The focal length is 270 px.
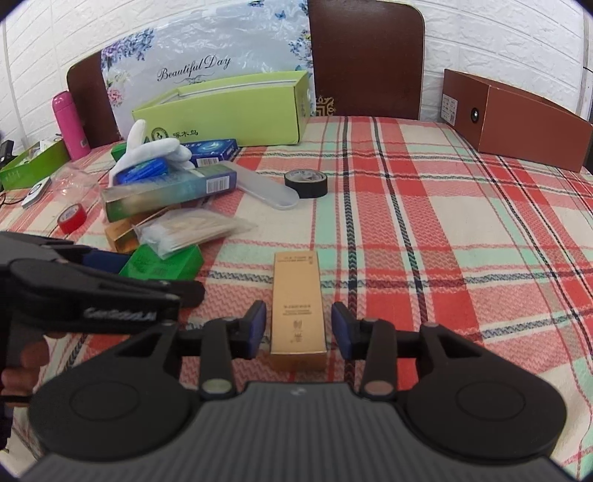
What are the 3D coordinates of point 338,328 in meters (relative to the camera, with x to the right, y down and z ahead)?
(0.018, 0.037, 0.110)

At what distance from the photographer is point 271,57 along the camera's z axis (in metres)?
0.430

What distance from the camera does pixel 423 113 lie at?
476 millimetres

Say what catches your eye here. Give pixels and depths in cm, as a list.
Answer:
- brown cardboard box (519, 122): 29.2 cm
- checked tablecloth (426, 230): 23.7 cm
- light green carton (230, 111): 35.2 cm
- tan box (298, 307): 13.7 cm

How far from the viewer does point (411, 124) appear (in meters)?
0.422

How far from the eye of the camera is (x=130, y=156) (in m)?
0.252

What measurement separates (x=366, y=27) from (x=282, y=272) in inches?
18.59

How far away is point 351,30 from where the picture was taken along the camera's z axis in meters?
0.382

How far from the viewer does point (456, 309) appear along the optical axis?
0.170 metres

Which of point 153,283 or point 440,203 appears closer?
point 153,283

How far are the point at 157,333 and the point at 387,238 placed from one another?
19.9 centimetres

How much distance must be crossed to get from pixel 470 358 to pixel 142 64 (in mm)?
675

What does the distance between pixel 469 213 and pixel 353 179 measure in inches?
5.38

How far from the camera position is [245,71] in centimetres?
45.0

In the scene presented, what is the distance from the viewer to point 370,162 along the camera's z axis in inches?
13.20

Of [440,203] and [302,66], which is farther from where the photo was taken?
[302,66]

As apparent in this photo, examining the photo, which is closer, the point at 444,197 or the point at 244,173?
the point at 444,197

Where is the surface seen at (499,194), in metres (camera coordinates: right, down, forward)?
(0.252, -0.057, 0.273)
